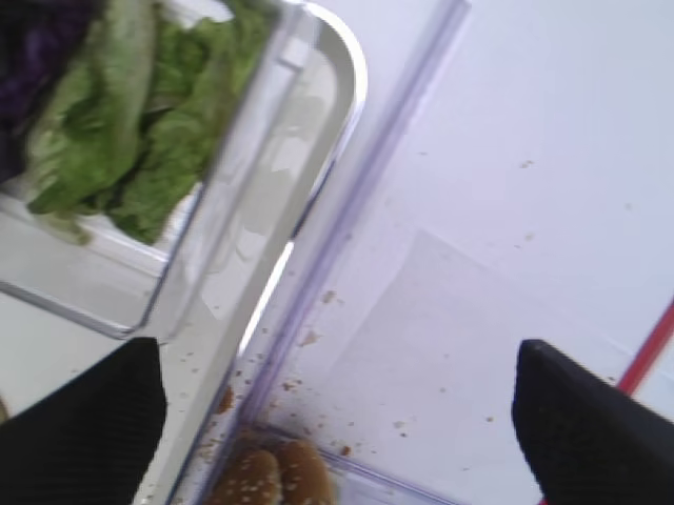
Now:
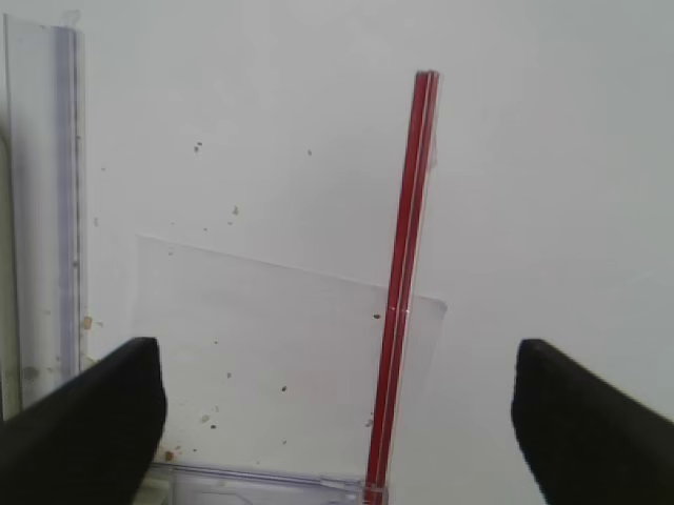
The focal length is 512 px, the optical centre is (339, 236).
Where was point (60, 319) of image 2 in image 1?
[303, 284]
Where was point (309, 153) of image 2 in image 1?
[625, 209]
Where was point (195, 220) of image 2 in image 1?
[484, 234]
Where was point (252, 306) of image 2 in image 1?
[496, 334]
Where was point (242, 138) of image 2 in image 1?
[570, 173]
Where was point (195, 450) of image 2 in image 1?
[374, 452]
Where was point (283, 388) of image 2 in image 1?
[489, 419]
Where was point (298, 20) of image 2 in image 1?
out of view
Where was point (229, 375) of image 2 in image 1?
[442, 390]
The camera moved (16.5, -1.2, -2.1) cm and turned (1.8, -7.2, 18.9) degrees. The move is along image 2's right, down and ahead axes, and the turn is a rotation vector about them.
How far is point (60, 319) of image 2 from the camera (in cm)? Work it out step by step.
Match in image 1: (303, 284)
Lens distortion: small
Corrected for the turn = (303, 284) rotated by (-1.8, 7.2, -18.9) degrees = (386, 299)
Parallax in x = 386 − 60 = 326 px
Pixels from centre = 386 − 339 = 47 px
Depth = (focal length × move right − pixels from centre × move ahead) ÷ parallax = (512 × 16.5 − 47 × (-2.1)) ÷ 326 = (8448 − (-98.7)) ÷ 326 = 8546.7 ÷ 326 = 26.2 cm
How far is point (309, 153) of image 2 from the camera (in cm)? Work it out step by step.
Match in image 1: (625, 209)
Lens distortion: small
Corrected for the turn = (625, 209) rotated by (-1.8, 7.2, -18.9) degrees = (689, 114)
Parallax in x = 689 − 309 = 380 px
Pixels from centre = 689 − 339 = 350 px
Depth = (focal length × move right − pixels from centre × move ahead) ÷ parallax = (512 × 16.5 − 350 × (-2.1)) ÷ 380 = (8448 − (-735)) ÷ 380 = 9183 ÷ 380 = 24.2 cm
